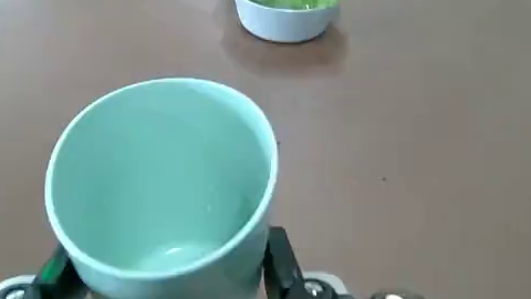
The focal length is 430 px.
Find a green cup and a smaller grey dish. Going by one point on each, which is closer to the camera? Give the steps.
Green cup: pixel (163, 200), depth ≈ 17.1 cm
Smaller grey dish: pixel (281, 21), depth ≈ 41.6 cm
Compare the depths: 17.1 < 41.6
Closer to the camera: green cup
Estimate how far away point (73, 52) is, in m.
0.44
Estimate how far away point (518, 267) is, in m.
0.26
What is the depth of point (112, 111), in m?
0.14
